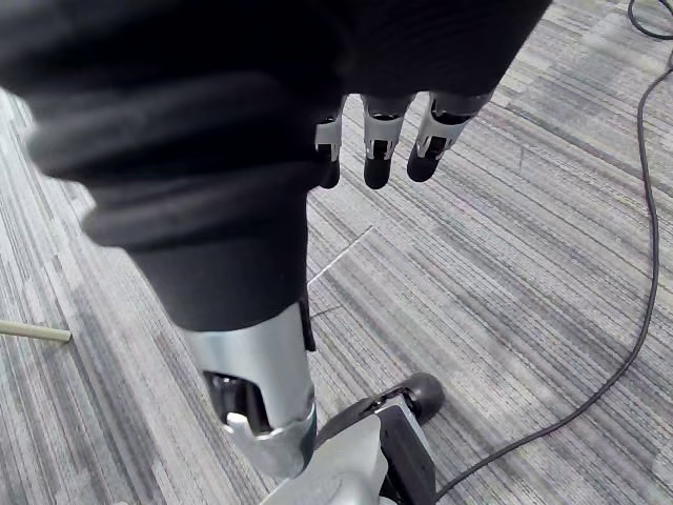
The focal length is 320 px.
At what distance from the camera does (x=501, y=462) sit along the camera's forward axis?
1.310 feet

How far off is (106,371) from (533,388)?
27.58 inches

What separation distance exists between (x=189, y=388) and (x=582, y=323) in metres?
0.598

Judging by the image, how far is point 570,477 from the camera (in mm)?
376

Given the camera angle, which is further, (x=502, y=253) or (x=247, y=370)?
(x=502, y=253)

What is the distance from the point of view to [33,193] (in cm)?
85.7

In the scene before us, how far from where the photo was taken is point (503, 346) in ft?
1.455

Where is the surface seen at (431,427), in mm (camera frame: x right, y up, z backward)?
(142, -221, -431)

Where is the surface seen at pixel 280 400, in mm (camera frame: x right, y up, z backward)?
(-10, -29, -68)

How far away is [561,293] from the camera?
1.471ft

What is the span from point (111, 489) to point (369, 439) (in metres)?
0.490

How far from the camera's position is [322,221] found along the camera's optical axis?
0.593 m

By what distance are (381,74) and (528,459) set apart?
49.0 centimetres

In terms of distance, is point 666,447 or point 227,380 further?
point 666,447

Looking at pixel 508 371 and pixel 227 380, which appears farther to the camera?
pixel 508 371

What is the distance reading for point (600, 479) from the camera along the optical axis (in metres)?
0.367

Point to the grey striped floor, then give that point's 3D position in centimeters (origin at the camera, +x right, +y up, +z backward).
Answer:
[504, 273], at (26.5, -1.3, -47.7)

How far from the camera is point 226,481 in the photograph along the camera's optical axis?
18.40 inches
